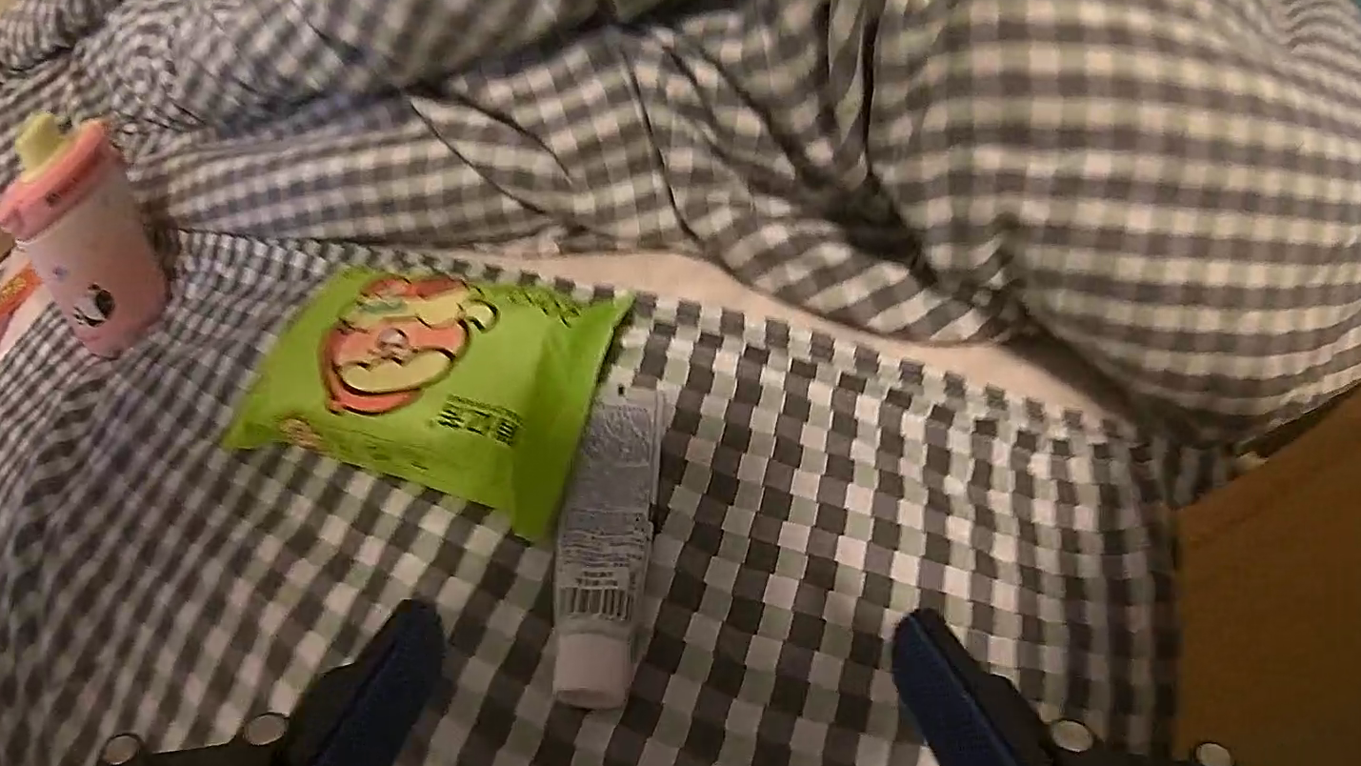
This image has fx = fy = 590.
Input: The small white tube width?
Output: 28 millimeters
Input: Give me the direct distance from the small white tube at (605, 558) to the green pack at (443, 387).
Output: 72 millimeters
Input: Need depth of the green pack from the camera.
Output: 172 millimeters
